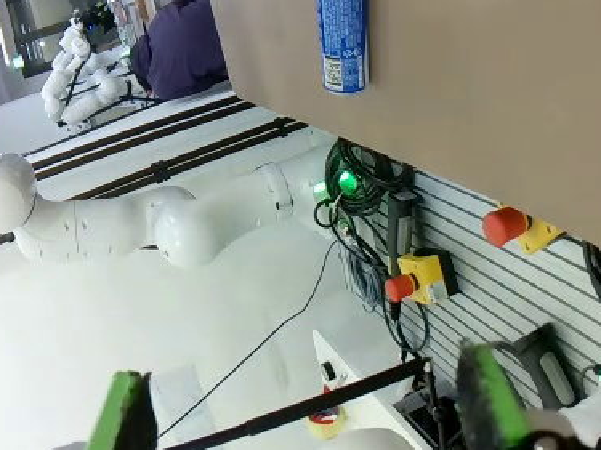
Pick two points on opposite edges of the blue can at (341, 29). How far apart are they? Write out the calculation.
Actual span: about 4.9 cm
Opposite edges: (319, 30), (365, 29)
Span in the image = sqrt((365 - 319)^2 + (30 - 29)^2) = 46 px
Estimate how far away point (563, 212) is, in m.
0.424
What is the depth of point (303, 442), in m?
1.814
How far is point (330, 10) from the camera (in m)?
0.570
